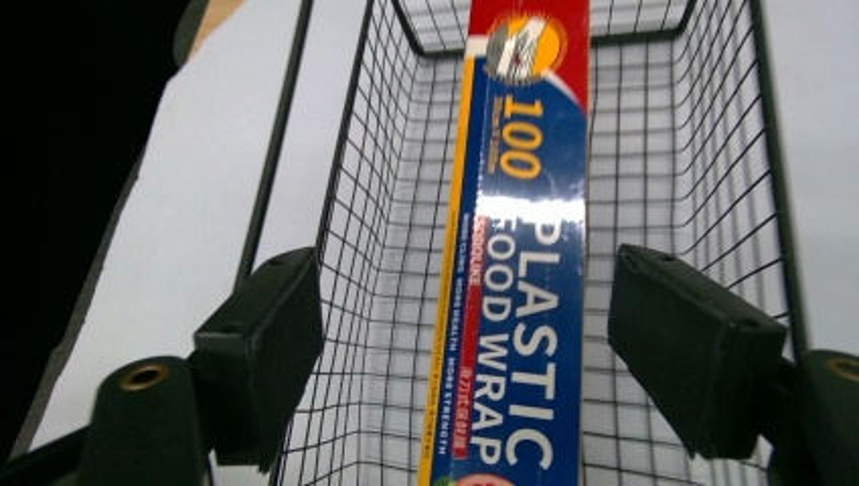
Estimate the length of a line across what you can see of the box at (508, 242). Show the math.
Real span: about 4.9 cm
Edge pixels: (446, 241), (584, 245)
Apparent span = sqrt((584 - 446)^2 + (245 - 241)^2) = 138 px
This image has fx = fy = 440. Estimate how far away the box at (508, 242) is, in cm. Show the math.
Distance from the camera = focal length * real span / apparent span = 440 * 4.9 / 138 = 15.6 cm
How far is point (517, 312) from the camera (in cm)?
15.0
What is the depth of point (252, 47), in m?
0.324
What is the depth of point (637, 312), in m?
0.089
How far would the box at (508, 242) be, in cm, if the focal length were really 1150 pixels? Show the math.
Distance from the camera = focal length * real span / apparent span = 1150 * 4.9 / 138 = 40.8 cm
